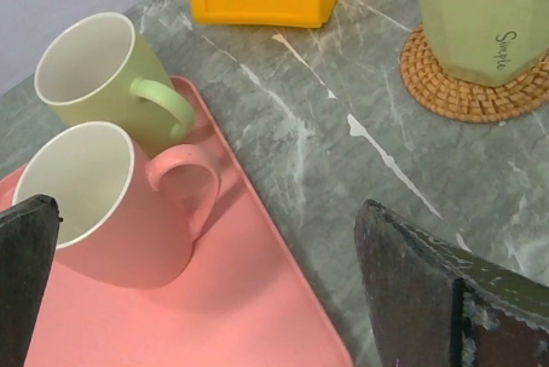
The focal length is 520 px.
Query: Relative to the pink tray located at (209, 354), how far left/right, up/down and forward/back is the pink mug located at (128, 235), using the camera's directions? Use meters.
Result: left: 0.044; up: 0.078; back: 0.030
Query: left or right: which way does the pink mug go to reach the woven coaster located at (466, 102)?
Result: right
Query: The woven coaster located at (466, 102) stays where it is. Does the pink mug need to move up or down in the image to get there?
Result: up
